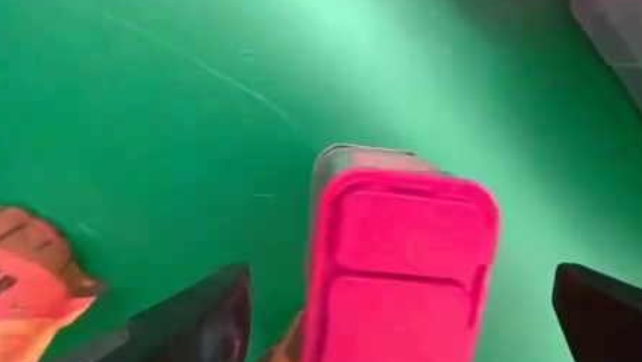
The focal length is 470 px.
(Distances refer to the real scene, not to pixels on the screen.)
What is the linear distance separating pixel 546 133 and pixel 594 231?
52 millimetres

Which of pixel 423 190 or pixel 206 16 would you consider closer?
pixel 423 190

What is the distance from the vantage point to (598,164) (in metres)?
0.198

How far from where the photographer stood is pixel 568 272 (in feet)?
0.314

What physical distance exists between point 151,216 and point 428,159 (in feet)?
0.388

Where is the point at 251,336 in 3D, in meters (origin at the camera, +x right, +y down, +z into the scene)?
(-0.030, 0.069, 0.210)

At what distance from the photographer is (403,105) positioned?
0.637ft

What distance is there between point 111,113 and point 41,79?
0.092ft

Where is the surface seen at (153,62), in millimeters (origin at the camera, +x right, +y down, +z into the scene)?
(-64, -46, 192)

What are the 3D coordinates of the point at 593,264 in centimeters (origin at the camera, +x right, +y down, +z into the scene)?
(12.6, 3.9, 20.6)

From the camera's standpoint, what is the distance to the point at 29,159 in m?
0.198

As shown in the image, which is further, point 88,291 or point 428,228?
point 88,291

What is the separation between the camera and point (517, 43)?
19.0cm

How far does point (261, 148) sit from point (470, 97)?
0.089 meters

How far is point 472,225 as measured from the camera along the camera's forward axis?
0.107 meters

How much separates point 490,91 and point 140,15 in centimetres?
14.2

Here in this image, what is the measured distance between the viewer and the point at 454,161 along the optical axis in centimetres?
19.8

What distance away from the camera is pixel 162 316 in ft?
0.258

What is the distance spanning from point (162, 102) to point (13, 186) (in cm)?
6.9

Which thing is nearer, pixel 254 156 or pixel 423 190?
pixel 423 190

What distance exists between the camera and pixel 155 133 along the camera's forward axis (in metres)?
0.196
